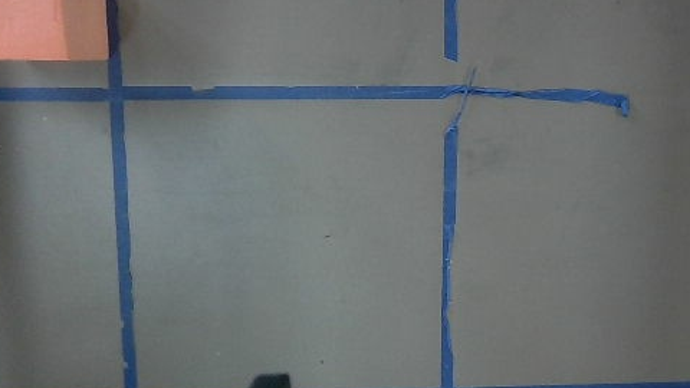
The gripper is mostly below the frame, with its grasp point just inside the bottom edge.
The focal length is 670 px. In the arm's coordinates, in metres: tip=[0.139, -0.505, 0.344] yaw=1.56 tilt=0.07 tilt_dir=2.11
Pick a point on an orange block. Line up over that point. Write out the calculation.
Orange block: pixel (40, 7)
Going straight down, the gripper lands at: (432, 193)
Error right in the picture ~ -0.245 m
Error up in the picture ~ 0.133 m
Picture right, in the arm's axes = (cos(yaw), sin(yaw)) = (cos(1.56), sin(1.56)) = (0.011, 1.000)
Picture up, in the arm's axes = (-sin(yaw), cos(yaw)) = (-1.000, 0.011)
Move = error right * picture right + error up * picture up = -0.245 * (0.011, 1.000) + 0.133 * (-1.000, 0.011) = (-0.136, -0.244) m
Target = tip + move = (0.139, -0.505) + (-0.136, -0.244) = (0.003, -0.749) m
Length of the move = sqrt((-0.136)**2 + (-0.244)**2) = 0.279 m
Lined up already (within 0.02 m)? 0.279 >= 0.02, so no
